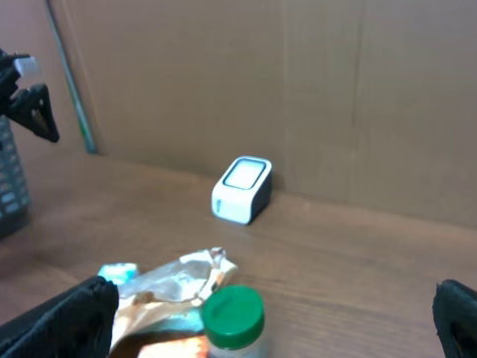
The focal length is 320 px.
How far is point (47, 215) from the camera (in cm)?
68.2
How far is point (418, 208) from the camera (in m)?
0.622
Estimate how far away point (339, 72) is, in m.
0.582
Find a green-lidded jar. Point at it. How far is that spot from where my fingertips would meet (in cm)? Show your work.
Where the fingertips would meet: at (280, 296), depth ~ 9.5 cm
Green-lidded jar: at (235, 306), depth ~ 34.4 cm
Forward = object depth - fingertip depth = 34.4 - 9.5 = 24.9 cm
Right of the fingertips ~ -4.9 cm
Down from the fingertips ~ 10.3 cm
Distance = sqrt(forward**2 + right**2 + down**2) = sqrt(24.9**2 + (-4.9)**2 + 10.3**2) = 27.4 cm
